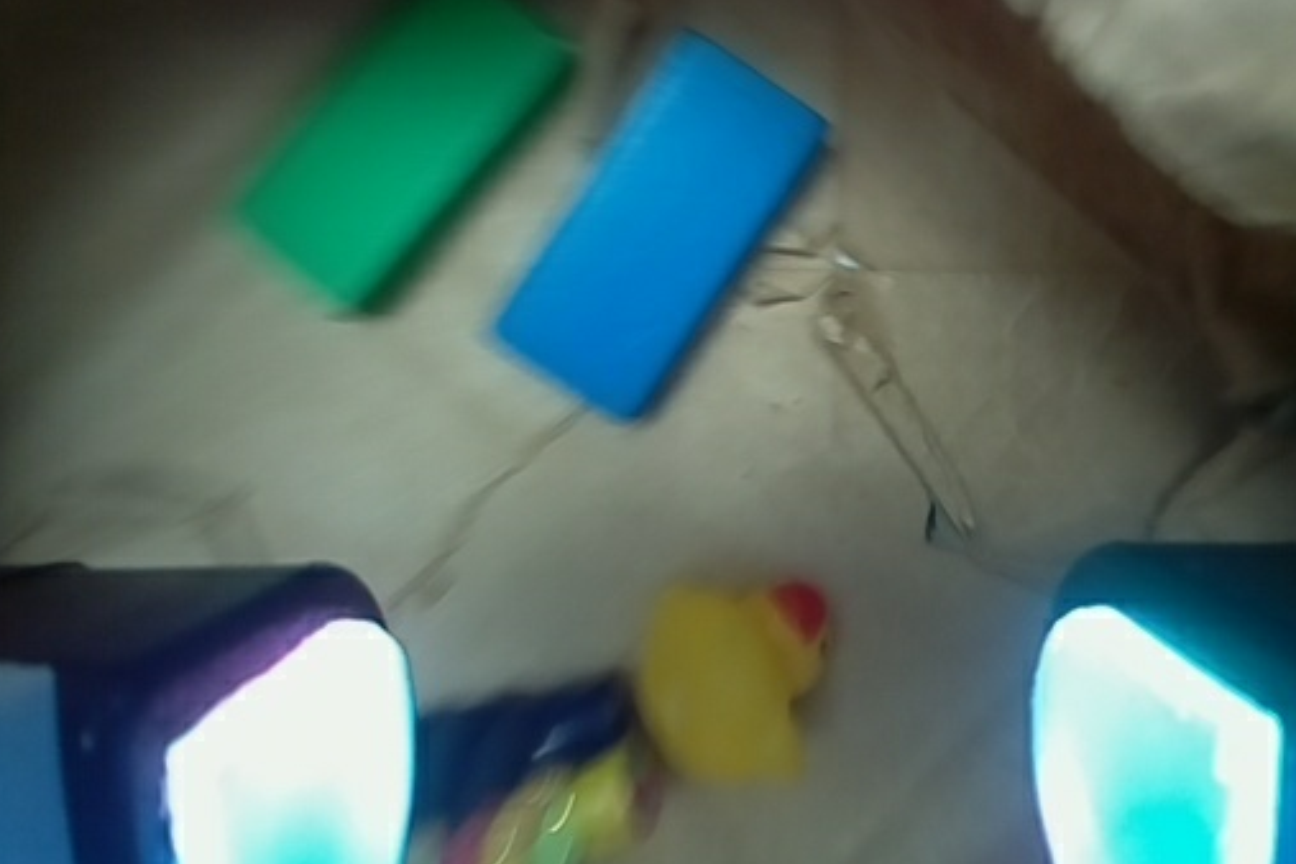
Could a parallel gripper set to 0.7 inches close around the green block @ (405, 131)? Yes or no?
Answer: no
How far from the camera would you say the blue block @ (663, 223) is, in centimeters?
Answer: 13.8 centimeters
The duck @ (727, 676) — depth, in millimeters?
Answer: 135 millimeters
